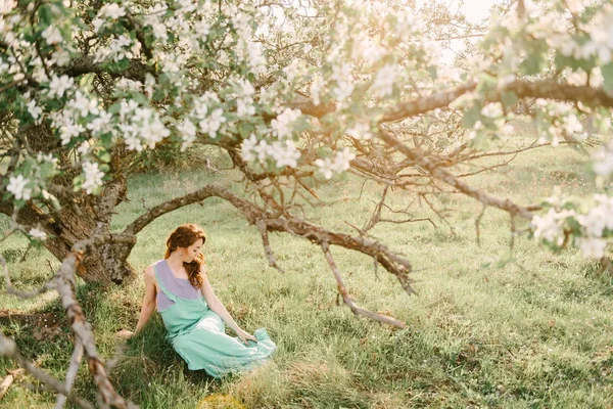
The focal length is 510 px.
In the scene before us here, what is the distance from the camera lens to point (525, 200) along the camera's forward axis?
38.0 ft

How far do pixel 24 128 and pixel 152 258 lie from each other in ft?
19.6

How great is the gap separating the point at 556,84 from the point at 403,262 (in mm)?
1301

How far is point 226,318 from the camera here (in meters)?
5.88

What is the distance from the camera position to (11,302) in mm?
6789

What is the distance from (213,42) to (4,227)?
1133cm

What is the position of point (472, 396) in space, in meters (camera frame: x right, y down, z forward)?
(1.59, 1.84, 4.84)

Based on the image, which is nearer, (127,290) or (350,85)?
(350,85)

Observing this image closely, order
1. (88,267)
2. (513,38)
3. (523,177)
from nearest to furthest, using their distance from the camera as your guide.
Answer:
1. (513,38)
2. (88,267)
3. (523,177)

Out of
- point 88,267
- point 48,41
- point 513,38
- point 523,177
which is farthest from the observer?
point 523,177

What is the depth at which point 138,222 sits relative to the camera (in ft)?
16.3

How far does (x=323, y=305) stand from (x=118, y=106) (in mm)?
4415

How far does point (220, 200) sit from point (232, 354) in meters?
9.22

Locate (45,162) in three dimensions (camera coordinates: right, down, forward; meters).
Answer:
(-1.40, -0.23, 2.71)

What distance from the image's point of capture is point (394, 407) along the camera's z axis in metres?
4.58

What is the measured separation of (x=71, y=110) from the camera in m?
2.71

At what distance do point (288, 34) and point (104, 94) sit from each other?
234 cm

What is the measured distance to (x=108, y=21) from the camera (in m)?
3.31

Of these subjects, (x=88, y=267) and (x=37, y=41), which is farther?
(x=88, y=267)

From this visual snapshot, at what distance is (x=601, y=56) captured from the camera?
184 centimetres

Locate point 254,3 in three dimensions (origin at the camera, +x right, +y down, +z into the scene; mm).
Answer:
(-580, -2256, 5680)

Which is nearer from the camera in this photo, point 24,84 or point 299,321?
point 24,84

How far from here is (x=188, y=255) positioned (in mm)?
5707
